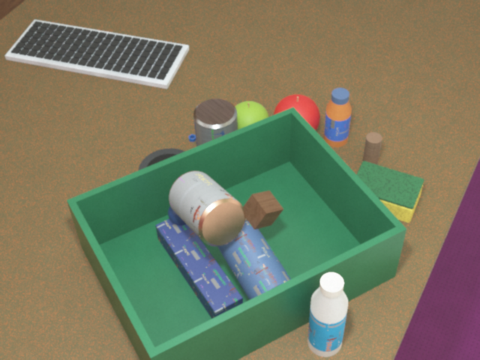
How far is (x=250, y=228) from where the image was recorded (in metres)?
1.049

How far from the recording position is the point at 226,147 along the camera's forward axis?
1156 mm

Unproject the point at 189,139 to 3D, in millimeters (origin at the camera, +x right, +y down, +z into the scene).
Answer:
(-93, -74, 1309)

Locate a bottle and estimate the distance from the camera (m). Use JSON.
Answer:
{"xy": [337, 118], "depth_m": 1.241}

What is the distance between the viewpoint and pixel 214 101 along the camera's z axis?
121.9 cm

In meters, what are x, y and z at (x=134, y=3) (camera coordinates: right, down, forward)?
(-0.238, -0.399, 1.613)

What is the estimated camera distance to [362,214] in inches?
43.11

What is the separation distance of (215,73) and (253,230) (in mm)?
491

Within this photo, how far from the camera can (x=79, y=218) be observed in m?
1.041

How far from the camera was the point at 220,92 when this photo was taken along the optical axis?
140.1 centimetres

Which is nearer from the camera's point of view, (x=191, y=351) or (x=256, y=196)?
(x=191, y=351)

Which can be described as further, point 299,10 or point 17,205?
point 299,10

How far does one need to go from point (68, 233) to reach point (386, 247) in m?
0.516

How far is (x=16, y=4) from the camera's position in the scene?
2385 millimetres

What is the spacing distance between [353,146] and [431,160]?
13.9cm

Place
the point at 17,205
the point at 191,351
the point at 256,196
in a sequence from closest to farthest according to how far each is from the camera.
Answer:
the point at 191,351 → the point at 256,196 → the point at 17,205

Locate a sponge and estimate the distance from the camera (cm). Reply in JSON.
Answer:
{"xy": [393, 188], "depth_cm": 116.9}

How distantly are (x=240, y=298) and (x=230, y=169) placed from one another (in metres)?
0.251

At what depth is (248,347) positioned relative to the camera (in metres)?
1.006
